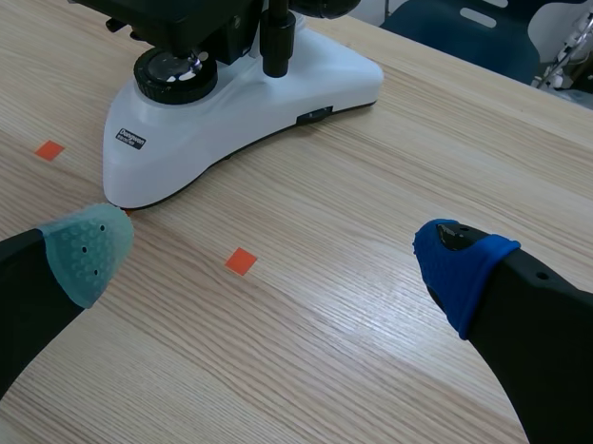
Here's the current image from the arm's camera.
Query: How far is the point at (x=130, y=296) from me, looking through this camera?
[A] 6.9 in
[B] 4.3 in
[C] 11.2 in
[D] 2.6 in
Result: C
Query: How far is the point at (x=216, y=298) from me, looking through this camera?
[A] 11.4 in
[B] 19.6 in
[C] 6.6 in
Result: A
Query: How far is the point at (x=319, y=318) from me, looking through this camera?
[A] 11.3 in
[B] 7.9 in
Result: A
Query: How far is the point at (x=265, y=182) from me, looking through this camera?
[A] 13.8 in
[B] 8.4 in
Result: A
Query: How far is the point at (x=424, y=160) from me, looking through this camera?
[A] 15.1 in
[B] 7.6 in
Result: A
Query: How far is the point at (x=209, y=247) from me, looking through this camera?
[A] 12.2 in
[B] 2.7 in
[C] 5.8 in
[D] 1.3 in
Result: A
